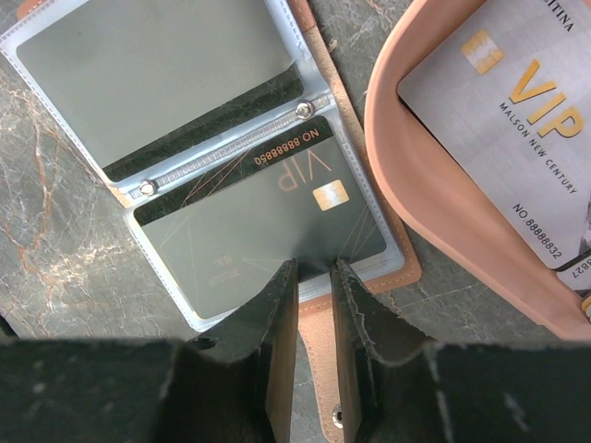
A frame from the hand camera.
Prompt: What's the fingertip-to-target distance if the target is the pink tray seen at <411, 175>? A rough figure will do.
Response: ~2 in.

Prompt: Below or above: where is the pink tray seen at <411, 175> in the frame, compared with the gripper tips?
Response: Above.

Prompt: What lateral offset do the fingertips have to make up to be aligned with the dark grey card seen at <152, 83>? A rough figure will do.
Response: Left: 2 in.

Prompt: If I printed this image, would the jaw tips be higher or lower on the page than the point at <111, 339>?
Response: Higher.

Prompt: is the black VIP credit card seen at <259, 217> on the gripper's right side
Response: No.

